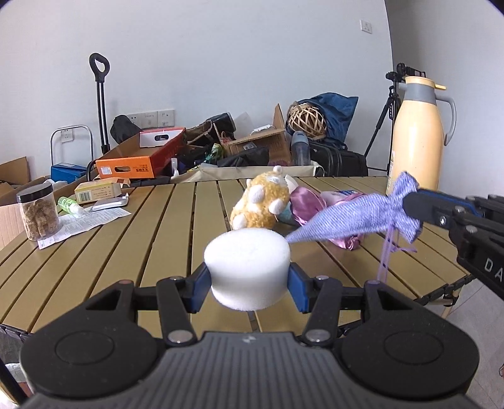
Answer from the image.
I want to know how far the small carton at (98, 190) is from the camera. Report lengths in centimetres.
The camera is 50.4 centimetres from the small carton at (98, 190).
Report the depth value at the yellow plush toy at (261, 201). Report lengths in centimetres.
That's 29.5 centimetres.
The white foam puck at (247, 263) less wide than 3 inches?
yes
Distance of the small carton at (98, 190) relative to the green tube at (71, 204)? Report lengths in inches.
approx 3.7 inches
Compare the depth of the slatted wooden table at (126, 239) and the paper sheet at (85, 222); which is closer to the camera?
The slatted wooden table is closer to the camera.
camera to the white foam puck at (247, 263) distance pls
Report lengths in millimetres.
Approximately 137 millimetres.
